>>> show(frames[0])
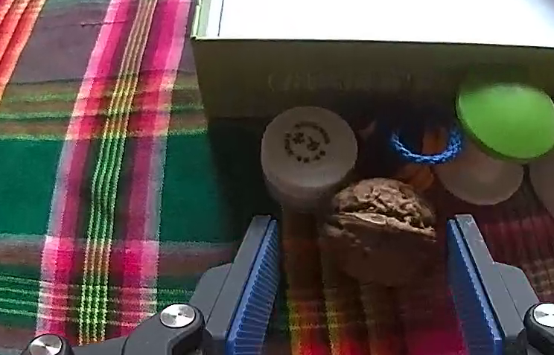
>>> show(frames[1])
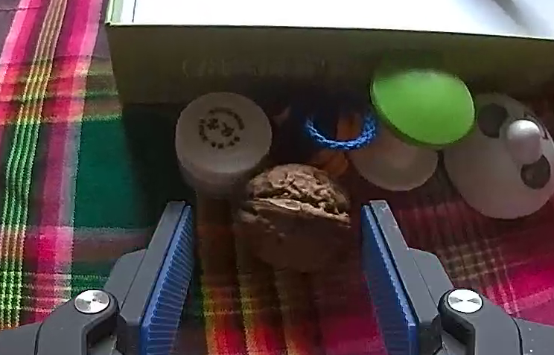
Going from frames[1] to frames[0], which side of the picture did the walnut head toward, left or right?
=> Right.
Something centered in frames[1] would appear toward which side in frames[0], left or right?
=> Right.
